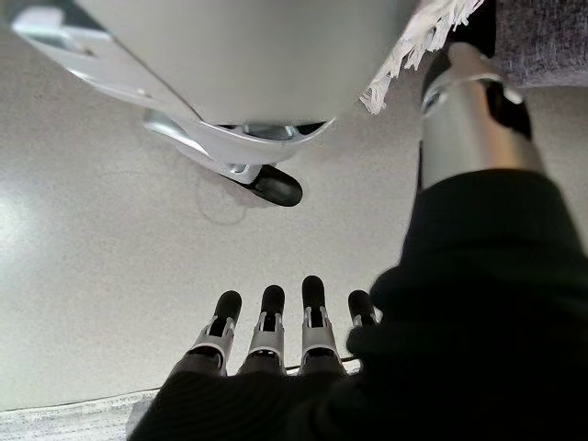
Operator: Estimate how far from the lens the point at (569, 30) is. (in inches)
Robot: 11.2 inches
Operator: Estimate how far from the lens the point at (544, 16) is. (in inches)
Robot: 11.7 inches
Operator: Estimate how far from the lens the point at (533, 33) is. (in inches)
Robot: 12.4 inches
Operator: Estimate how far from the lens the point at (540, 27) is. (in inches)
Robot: 12.0 inches
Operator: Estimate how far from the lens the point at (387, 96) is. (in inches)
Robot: 22.4 inches
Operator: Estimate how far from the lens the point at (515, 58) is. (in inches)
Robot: 13.7 inches
